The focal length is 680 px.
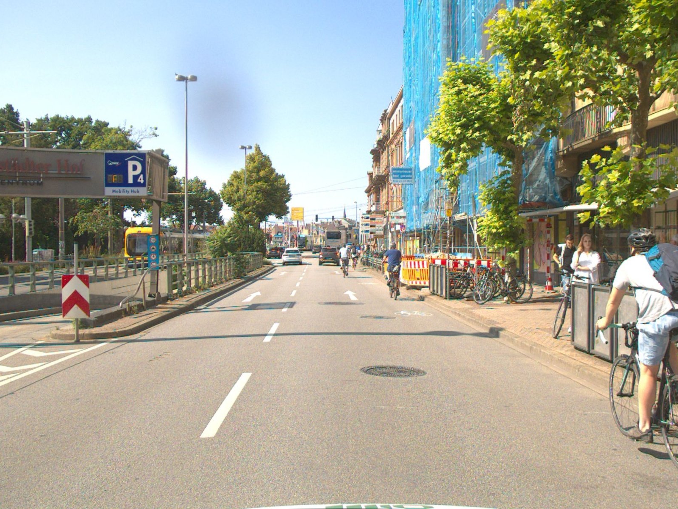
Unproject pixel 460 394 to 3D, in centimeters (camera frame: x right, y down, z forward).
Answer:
(132, 145, 744)

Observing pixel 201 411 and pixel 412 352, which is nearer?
pixel 201 411

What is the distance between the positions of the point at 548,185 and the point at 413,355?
44.6ft

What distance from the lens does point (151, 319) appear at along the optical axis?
1523 centimetres

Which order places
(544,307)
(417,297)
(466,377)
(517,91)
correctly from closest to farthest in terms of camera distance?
(466,377) → (517,91) → (544,307) → (417,297)

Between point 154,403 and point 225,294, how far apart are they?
1856 centimetres

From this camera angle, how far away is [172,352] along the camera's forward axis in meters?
10.7

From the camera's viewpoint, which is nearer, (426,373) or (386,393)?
(386,393)

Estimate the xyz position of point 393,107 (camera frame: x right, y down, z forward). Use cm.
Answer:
(594, -1512, 7366)

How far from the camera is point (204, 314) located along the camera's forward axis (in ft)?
56.8

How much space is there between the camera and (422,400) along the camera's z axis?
710 cm

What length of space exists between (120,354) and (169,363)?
176cm

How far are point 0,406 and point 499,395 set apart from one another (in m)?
5.31

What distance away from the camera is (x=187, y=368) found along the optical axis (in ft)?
30.5

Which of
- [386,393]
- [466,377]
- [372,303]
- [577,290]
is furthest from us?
[372,303]

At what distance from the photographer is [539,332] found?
12076 mm

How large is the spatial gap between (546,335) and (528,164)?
11494 millimetres

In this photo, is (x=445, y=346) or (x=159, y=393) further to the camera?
(x=445, y=346)

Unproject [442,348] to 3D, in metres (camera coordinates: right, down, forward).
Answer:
(1.67, 1.44, 11.03)

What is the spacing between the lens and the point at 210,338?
12.2 meters

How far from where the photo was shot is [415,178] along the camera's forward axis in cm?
4449

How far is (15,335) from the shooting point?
47.0 ft

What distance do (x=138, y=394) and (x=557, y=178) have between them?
58.2 feet
